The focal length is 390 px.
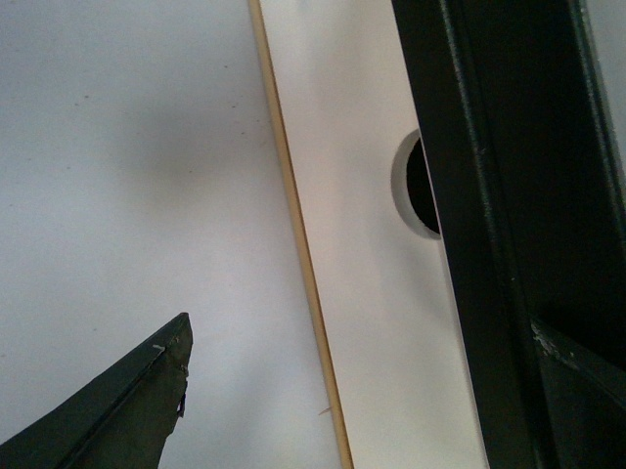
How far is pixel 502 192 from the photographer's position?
82mm

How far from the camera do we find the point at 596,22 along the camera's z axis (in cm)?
8.2

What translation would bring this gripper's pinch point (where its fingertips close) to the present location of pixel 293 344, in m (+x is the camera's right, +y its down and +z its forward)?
(-0.019, 0.039, 0.127)

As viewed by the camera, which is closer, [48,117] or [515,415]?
[515,415]

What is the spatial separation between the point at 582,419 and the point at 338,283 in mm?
126

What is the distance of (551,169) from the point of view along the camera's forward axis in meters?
0.083

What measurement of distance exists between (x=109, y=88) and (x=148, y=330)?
0.125 metres

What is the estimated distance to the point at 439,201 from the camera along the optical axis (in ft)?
0.300

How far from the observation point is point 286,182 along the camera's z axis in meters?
0.234

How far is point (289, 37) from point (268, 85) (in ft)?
0.123

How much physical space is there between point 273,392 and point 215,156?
0.449 ft

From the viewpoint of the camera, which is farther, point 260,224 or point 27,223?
point 260,224

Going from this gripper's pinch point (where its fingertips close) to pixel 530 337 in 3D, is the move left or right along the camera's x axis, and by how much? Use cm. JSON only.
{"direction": "right", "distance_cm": 3.8}

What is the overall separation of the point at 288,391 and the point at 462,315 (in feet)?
0.516

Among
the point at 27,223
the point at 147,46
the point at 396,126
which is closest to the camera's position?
the point at 396,126

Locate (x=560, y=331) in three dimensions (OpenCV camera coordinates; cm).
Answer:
(5.6, 2.1, 8.7)

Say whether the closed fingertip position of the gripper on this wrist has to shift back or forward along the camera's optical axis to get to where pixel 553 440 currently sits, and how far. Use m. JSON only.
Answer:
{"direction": "back", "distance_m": 0.020}

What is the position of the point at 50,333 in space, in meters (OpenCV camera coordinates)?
(-0.120, 0.043, 0.176)

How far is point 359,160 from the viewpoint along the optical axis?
16.4cm

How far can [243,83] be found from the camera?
0.758ft

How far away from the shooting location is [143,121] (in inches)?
8.02

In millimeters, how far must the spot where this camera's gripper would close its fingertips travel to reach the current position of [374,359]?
90

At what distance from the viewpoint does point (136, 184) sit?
0.199 metres

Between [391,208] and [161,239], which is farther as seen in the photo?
[161,239]

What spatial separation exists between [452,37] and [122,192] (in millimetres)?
171

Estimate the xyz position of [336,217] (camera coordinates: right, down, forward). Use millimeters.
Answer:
(11, -11, 189)

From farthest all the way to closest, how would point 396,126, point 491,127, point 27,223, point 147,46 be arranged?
1. point 147,46
2. point 27,223
3. point 396,126
4. point 491,127
